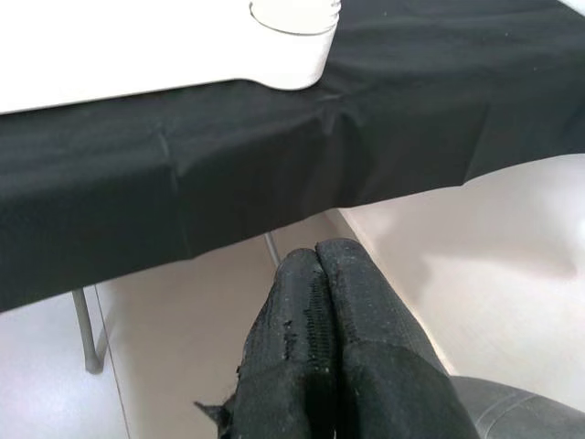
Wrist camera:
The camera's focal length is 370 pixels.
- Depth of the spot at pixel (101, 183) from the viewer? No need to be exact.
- 224 millimeters
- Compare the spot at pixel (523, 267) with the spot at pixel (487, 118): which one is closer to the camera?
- the spot at pixel (487, 118)
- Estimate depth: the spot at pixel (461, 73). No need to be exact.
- 312 millimeters
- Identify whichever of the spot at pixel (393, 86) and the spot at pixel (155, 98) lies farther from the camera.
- the spot at pixel (393, 86)
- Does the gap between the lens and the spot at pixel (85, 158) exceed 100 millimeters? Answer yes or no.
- yes
